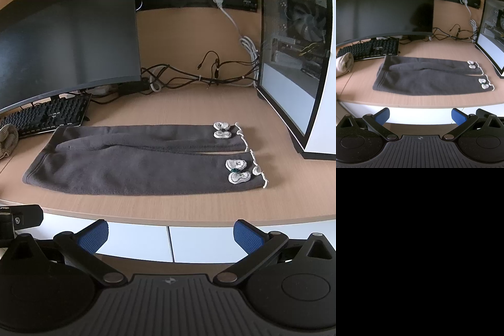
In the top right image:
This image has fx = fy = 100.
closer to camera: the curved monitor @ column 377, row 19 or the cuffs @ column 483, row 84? the cuffs
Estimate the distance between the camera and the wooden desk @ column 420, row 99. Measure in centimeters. roughly 30.1 cm
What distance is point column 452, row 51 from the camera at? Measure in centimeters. roughly 51.9 cm
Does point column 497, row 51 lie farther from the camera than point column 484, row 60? no
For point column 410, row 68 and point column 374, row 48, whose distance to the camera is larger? point column 374, row 48
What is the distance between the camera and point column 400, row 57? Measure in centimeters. roughly 43.2 cm
